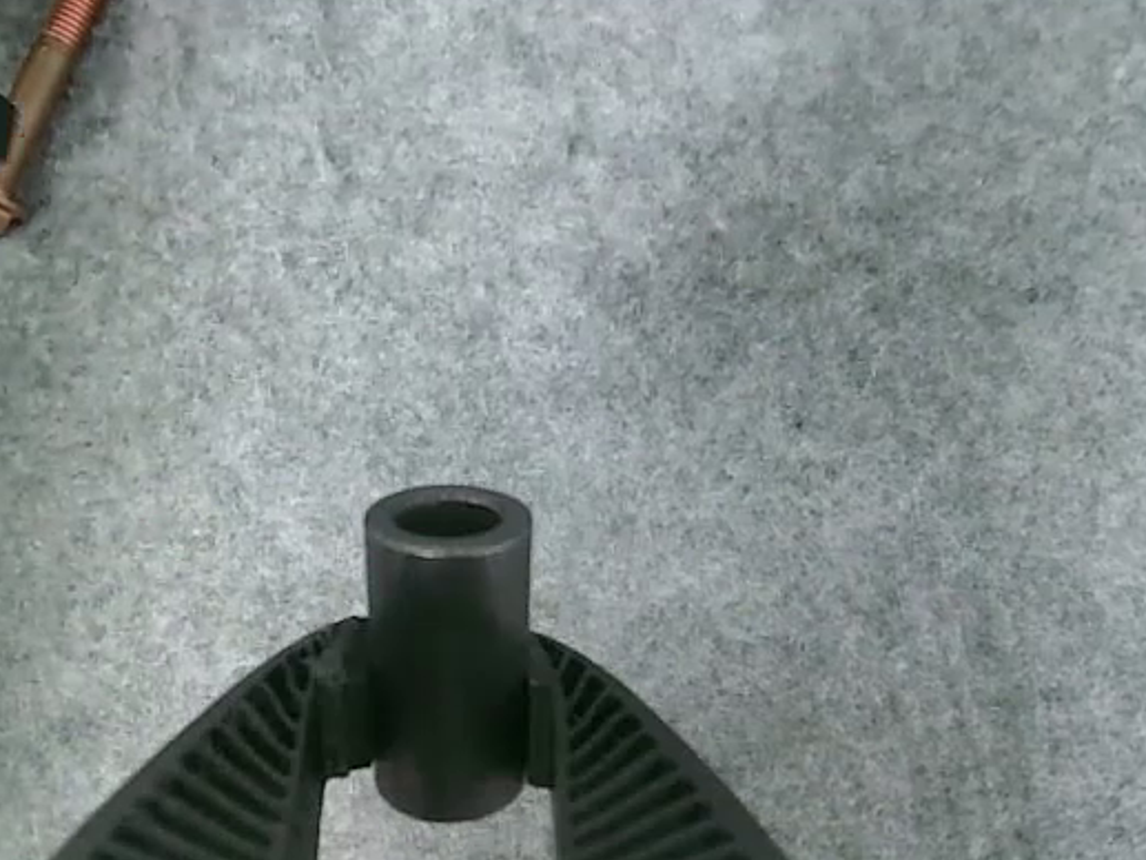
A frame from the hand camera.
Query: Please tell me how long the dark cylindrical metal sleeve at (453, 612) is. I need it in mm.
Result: 42 millimeters
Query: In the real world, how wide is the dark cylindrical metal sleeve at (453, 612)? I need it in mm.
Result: 19 millimeters
